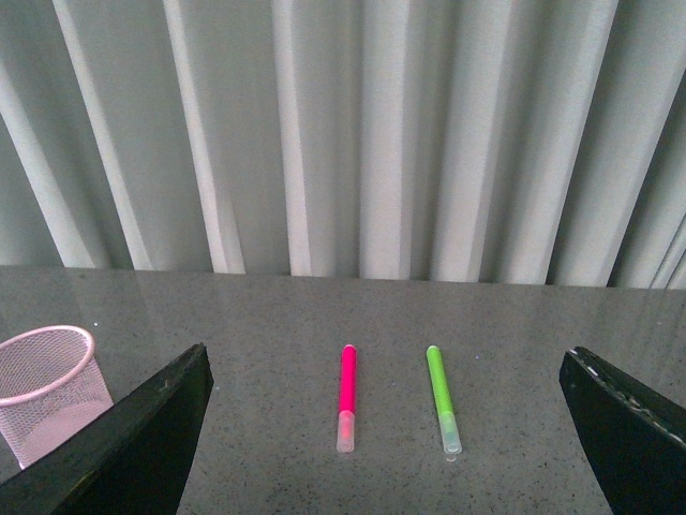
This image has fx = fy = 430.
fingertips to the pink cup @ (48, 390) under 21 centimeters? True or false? False
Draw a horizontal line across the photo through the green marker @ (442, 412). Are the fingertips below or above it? Above
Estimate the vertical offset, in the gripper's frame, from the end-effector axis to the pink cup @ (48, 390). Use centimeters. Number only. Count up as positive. -15.6
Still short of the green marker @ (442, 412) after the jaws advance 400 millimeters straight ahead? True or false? False
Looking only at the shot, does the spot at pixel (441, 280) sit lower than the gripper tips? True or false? False
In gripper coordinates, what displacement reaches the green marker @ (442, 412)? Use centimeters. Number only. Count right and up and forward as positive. (8.6, -26.1, 20.8)
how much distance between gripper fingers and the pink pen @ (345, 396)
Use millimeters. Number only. 343
